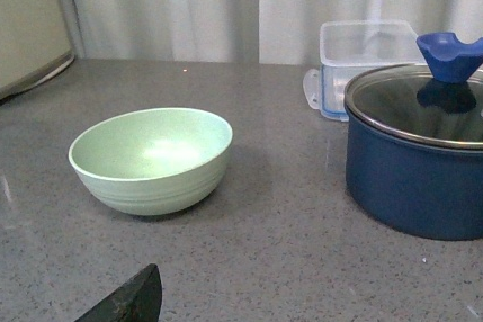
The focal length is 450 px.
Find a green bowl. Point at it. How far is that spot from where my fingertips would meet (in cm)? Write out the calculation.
Where the fingertips would meet: pixel (335, 277), depth ~ 10.0 cm
Green bowl: pixel (150, 162), depth ~ 44.0 cm
Forward = object depth - fingertip depth = 44.0 - 10.0 = 34.0 cm
Right of the fingertips ~ -15.5 cm
Down from the fingertips ~ -3.6 cm
Straight-line distance = sqrt(forward**2 + right**2 + down**2) = sqrt(34.0**2 + (-15.5)**2 + (-3.6)**2) = 37.5 cm
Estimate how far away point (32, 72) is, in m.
0.671
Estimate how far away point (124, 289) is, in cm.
8.8
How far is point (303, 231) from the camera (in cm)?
37.1
